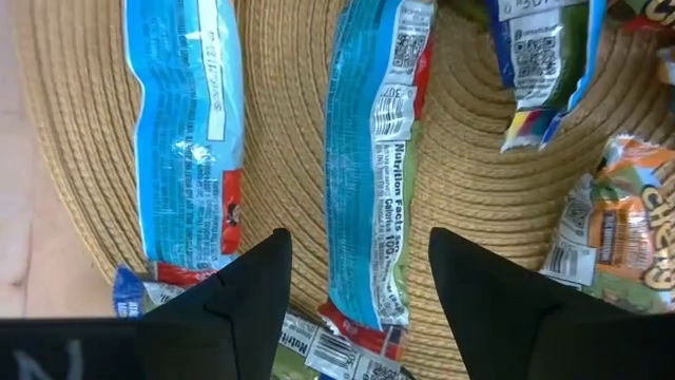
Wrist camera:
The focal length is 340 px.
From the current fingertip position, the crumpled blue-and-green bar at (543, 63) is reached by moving 4.4 centimetres right, 5.5 centimetres up and 0.1 centimetres back.
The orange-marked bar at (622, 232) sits 7.9 centimetres from the gripper's fingertips.
